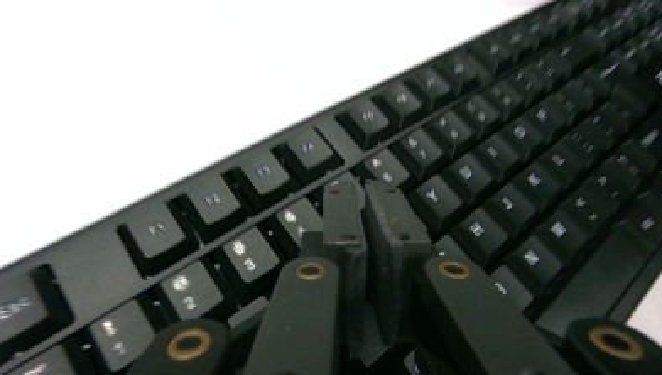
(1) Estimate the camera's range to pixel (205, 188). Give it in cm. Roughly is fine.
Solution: 11
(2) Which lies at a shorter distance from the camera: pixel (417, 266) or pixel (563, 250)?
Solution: pixel (417, 266)
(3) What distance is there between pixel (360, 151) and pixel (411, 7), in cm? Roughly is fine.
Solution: 14
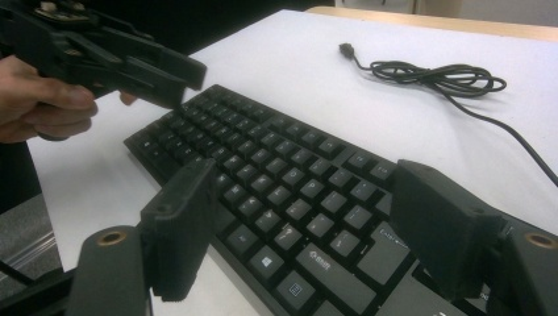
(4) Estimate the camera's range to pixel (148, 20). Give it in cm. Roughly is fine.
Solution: 52
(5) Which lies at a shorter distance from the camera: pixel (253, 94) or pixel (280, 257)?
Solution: pixel (280, 257)
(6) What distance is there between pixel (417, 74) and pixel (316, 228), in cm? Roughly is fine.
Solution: 21
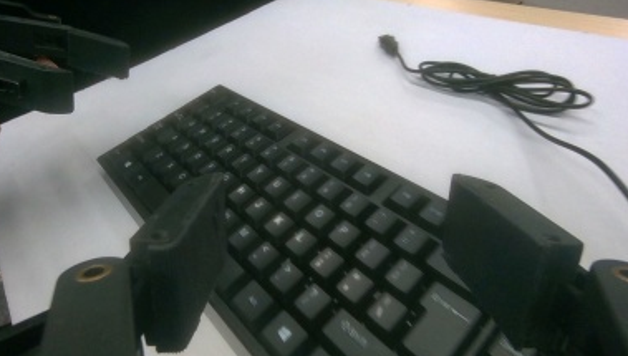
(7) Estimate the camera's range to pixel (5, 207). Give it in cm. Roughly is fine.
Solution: 28
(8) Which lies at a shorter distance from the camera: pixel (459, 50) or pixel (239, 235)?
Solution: pixel (239, 235)
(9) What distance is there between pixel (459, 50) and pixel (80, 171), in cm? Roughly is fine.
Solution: 37
